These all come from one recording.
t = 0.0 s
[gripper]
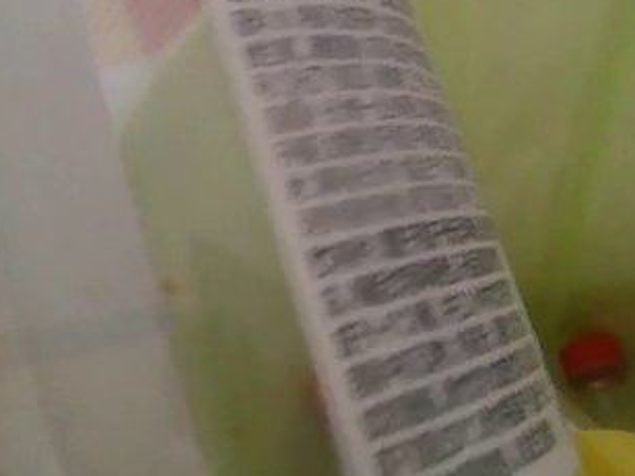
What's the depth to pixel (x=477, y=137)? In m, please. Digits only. 0.332
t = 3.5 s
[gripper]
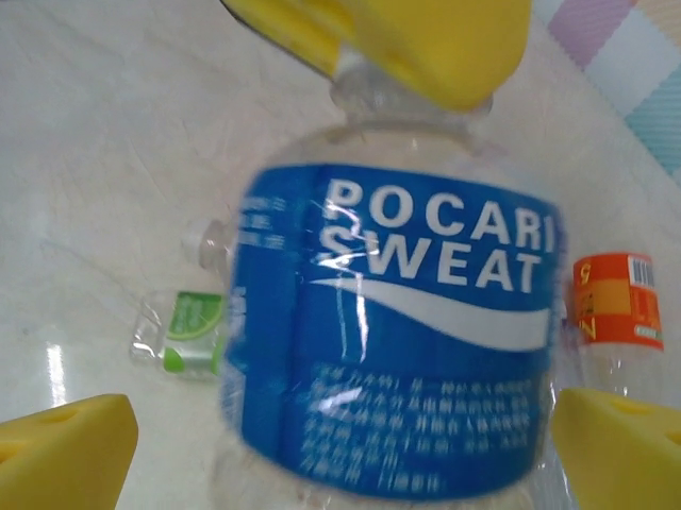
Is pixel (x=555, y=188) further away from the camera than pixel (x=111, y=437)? yep
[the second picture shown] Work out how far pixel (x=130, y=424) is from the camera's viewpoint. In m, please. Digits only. 0.093
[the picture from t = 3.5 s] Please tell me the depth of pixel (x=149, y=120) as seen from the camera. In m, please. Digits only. 0.416
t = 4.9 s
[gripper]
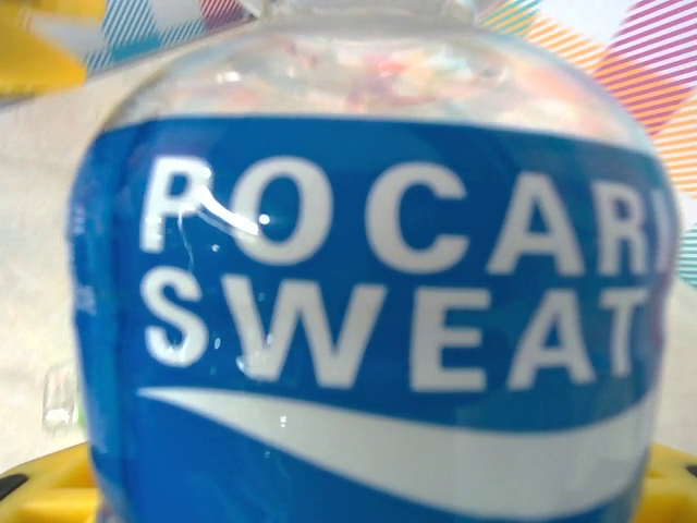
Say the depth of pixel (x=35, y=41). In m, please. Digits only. 0.271
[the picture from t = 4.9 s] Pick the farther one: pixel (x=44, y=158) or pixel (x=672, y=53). pixel (x=44, y=158)
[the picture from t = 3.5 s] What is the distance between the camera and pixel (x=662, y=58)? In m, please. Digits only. 0.456
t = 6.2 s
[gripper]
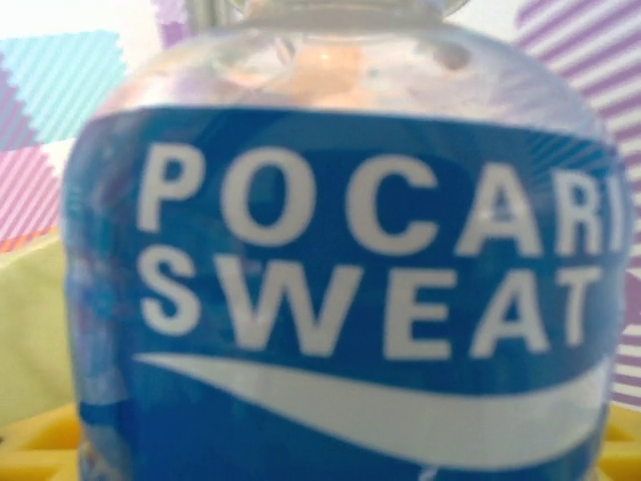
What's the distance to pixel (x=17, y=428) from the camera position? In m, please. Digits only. 0.066
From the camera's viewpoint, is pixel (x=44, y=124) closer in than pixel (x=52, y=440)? nope
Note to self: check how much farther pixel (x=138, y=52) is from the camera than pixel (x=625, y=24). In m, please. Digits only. 0.234
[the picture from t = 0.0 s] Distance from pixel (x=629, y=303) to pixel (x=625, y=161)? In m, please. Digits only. 0.088
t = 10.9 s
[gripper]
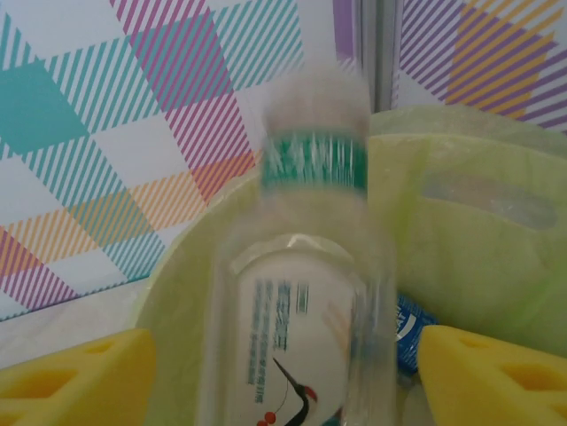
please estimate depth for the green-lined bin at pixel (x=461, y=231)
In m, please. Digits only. 0.257
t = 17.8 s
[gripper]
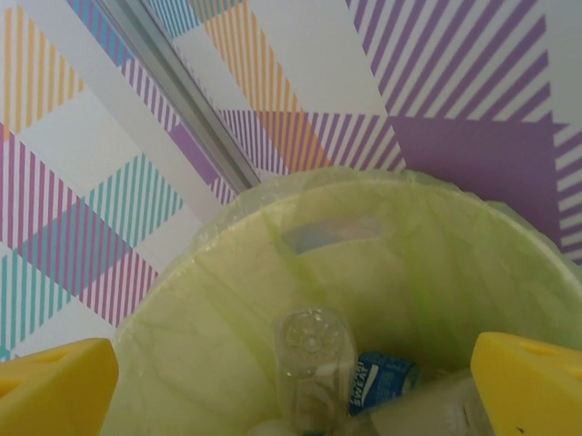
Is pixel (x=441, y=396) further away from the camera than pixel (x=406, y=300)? nope
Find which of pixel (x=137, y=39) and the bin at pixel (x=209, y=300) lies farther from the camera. pixel (x=137, y=39)
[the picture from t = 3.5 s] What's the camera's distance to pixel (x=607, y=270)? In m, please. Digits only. 0.332
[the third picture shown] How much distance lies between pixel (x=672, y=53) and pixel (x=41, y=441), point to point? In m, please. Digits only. 0.644
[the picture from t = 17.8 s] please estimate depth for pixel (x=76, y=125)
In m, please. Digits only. 0.387
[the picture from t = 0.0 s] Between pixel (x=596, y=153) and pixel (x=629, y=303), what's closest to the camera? pixel (x=596, y=153)
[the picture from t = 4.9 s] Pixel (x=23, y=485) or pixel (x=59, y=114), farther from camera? pixel (x=59, y=114)
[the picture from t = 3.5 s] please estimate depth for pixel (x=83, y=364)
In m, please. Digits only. 0.309
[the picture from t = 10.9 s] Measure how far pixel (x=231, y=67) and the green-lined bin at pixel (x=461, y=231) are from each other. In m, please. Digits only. 0.289
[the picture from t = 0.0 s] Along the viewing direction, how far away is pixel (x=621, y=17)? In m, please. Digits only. 0.283
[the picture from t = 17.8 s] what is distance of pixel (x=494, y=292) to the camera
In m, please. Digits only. 0.195
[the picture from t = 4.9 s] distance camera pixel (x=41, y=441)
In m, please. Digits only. 0.340
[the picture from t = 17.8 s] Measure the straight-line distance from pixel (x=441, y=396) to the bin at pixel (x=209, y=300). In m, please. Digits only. 0.181
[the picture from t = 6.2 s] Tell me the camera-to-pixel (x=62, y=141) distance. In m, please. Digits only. 0.363
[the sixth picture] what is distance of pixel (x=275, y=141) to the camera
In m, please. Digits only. 0.363
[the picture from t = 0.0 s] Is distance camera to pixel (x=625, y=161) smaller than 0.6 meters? yep
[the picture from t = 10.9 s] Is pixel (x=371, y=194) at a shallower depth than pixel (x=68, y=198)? yep
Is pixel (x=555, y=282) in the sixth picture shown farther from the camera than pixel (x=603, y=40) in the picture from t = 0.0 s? nope
